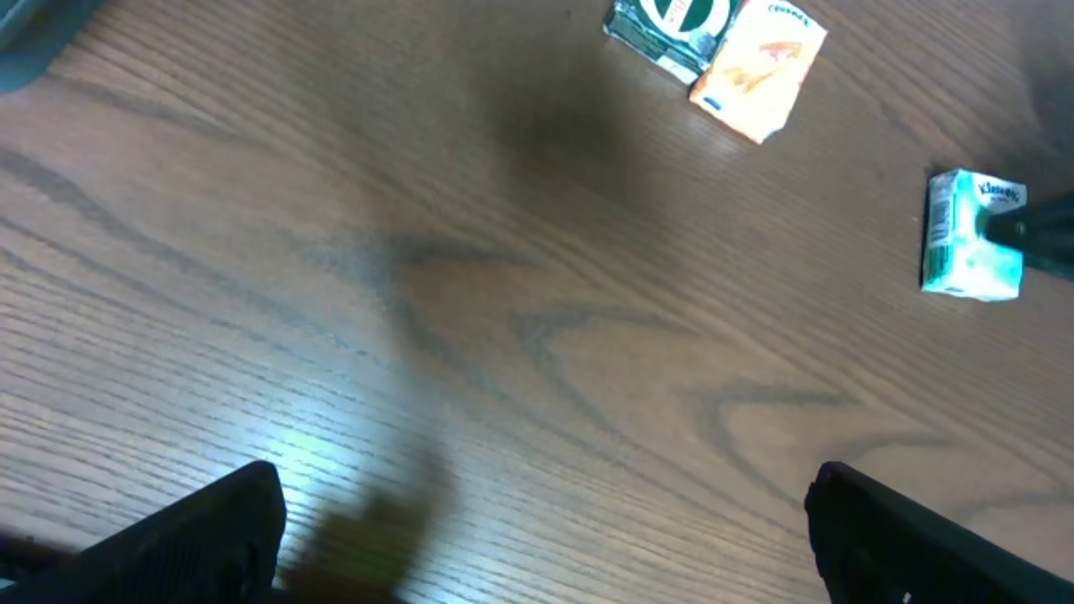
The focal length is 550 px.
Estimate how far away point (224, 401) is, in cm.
24.8
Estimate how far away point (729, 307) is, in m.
0.32
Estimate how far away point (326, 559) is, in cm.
25.5
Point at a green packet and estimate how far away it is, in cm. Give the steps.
Pixel: (970, 267)
Edge pixels: (970, 298), (981, 176)
Apparent span = sqrt((981 - 970)^2 + (298 - 176)^2) = 122 px
True span ≈ 7.7 cm
Distance = focal length * true span / apparent span = 550 * 7.7 / 122 = 34.7 cm
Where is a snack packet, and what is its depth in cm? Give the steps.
Pixel: (747, 89)
Edge pixels: (724, 44), (799, 88)
Apparent span = sqrt((799 - 724)^2 + (88 - 44)^2) = 87 px
True span ≈ 5.0 cm
Distance = focal length * true span / apparent span = 550 * 5.0 / 87 = 31.6 cm
